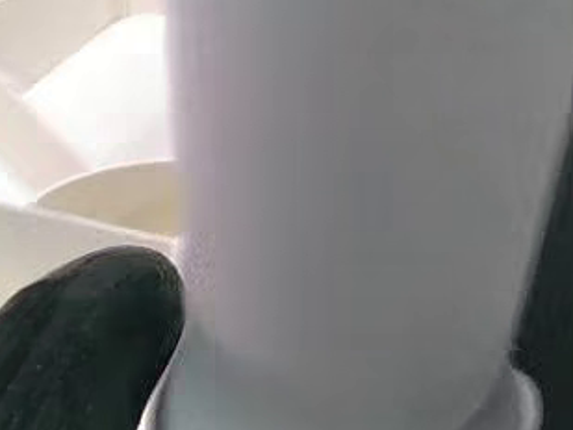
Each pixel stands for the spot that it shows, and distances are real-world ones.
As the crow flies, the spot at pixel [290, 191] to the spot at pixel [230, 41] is 13 millimeters.
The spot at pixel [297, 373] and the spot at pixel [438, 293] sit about 18 millimeters from each other.
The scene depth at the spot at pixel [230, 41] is 59 millimeters.
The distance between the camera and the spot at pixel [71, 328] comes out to 76 millimeters.
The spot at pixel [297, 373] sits 77 millimeters from the camera.
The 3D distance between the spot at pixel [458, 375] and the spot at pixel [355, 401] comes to 11 millimeters.
